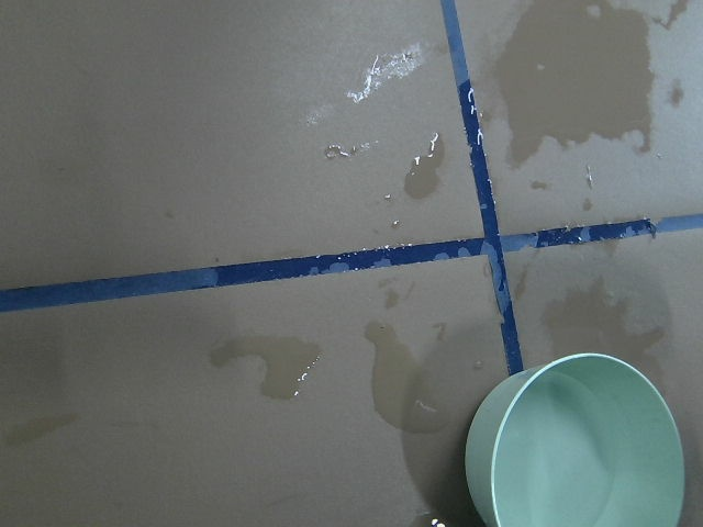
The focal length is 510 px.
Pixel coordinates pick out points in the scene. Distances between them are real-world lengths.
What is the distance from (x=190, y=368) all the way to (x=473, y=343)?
0.507 ft

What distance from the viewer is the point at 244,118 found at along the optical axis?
26.8cm

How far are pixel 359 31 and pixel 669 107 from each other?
233mm

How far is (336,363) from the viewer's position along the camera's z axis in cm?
26.6

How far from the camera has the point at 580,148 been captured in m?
0.333

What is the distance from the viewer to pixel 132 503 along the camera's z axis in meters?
0.230

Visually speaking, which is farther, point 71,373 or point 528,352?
point 528,352

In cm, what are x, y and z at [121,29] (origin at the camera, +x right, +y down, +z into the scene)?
(-11.5, -11.9, 25.5)

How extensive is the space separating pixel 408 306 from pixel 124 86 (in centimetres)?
18.4

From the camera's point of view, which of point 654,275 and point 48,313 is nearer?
point 48,313

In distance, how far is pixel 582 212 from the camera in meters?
0.327

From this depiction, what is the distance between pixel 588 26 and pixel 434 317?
23.4 centimetres

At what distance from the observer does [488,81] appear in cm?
31.8

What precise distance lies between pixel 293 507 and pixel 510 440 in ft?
0.406

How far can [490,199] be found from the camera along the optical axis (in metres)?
0.308

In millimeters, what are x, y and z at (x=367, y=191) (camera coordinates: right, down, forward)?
(9, -42, 284)

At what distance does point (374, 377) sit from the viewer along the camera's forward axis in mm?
272

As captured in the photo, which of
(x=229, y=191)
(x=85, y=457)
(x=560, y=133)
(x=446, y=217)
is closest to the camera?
(x=85, y=457)

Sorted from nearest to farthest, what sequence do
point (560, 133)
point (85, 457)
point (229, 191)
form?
point (85, 457), point (229, 191), point (560, 133)

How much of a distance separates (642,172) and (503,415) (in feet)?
0.694

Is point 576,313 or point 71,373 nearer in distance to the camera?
point 71,373

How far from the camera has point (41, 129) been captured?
0.780 ft

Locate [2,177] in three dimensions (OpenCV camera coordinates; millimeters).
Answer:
(-158, -40, 230)
